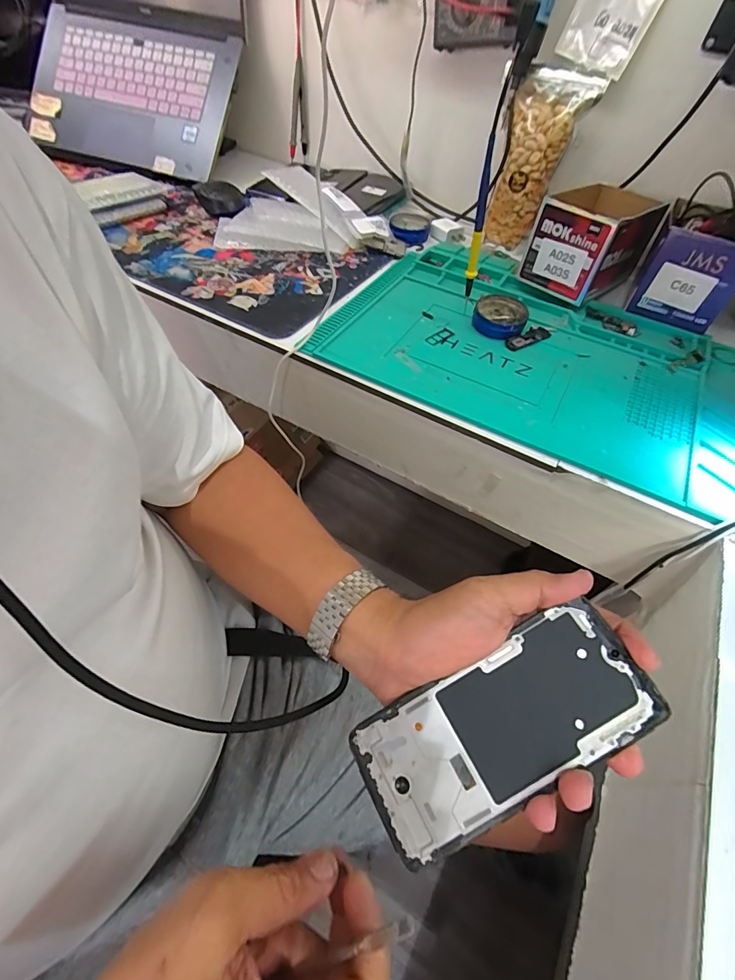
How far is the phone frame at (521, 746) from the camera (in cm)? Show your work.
Edges: (375, 805), (628, 651)
Physical span ≈ 16.2 cm
Span in pixels = √((628 - 375)² + (805 - 651)²) = 296 px
Focal length ≈ 420 px
Distance from the camera = focal length · physical span / span in pixels = 420 · 16.2 / 296 = 23.0 cm
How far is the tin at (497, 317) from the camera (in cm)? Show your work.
Edges: (472, 317), (528, 317)
Physical span ≈ 6.7 cm
Span in pixels = 528 - 472 = 56 px
Distance from the camera = focal length · physical span / span in pixels = 420 · 6.7 / 56 = 50.2 cm
